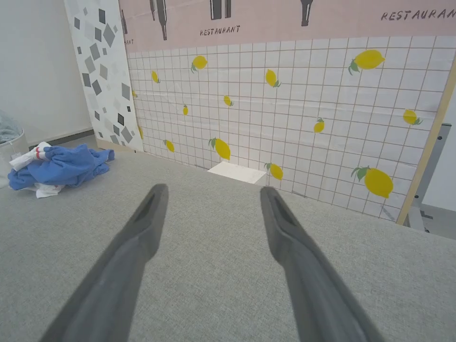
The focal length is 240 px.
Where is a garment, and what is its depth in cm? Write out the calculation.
Pixel: (73, 165)
Opposite edges: (59, 146), (62, 184)
Size in pixels = √((62 − 59)² + (184 − 146)²) = 38 px
True size ≈ 6.7 cm
Distance = focal length × true size ÷ size in pixels = 240 × 6.7 ÷ 38 = 42.3 cm
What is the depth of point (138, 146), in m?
1.437
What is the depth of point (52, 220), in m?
0.349
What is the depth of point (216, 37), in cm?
86.7
